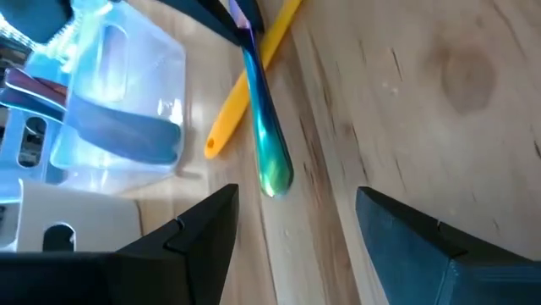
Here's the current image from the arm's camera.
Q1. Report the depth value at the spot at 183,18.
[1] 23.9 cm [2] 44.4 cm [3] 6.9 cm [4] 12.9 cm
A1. [1]

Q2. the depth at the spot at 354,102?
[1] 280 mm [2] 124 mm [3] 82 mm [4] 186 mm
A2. [2]

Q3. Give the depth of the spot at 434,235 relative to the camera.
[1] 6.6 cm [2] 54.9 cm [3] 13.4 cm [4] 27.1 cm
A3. [1]

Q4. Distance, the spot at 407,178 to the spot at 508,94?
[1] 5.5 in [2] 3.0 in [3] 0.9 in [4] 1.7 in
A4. [4]

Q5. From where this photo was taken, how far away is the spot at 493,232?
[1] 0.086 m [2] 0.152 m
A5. [1]

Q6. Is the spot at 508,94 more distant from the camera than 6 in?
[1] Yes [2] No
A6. [2]

